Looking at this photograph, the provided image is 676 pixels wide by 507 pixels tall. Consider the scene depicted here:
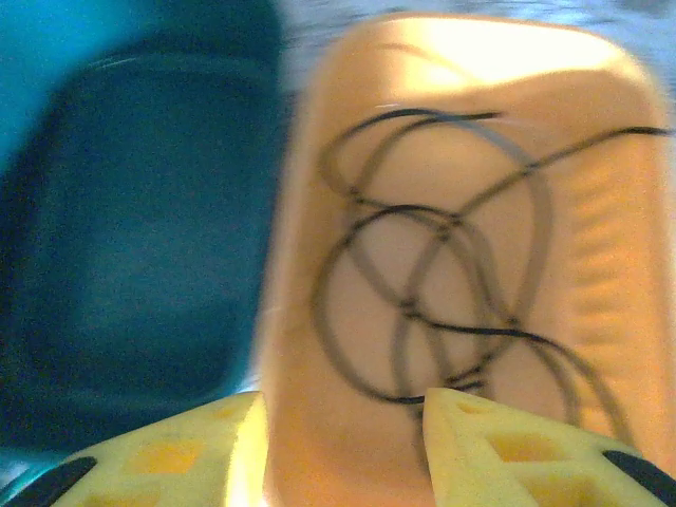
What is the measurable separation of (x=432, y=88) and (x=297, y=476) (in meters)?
0.218

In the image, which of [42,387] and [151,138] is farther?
[151,138]

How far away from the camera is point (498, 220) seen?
0.235 metres

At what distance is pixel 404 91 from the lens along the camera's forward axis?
0.800 ft

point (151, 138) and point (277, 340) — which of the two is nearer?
point (277, 340)

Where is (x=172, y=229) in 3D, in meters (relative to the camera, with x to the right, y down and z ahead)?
(-0.098, -0.014, 0.240)

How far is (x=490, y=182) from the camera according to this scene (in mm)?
241

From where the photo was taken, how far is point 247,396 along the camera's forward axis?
0.279ft

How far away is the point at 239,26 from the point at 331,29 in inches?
2.75

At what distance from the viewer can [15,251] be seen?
0.229m

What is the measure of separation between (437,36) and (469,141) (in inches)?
2.53

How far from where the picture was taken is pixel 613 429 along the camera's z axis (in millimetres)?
183

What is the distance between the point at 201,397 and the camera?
215mm

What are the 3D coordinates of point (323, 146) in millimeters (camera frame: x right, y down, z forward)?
(-9, -54, 209)

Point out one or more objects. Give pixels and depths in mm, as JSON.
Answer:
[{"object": "orange tray", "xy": [623, 211], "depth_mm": 196}]

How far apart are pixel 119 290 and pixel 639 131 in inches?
10.96

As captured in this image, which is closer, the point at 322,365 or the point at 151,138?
the point at 322,365

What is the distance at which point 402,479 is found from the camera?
203mm
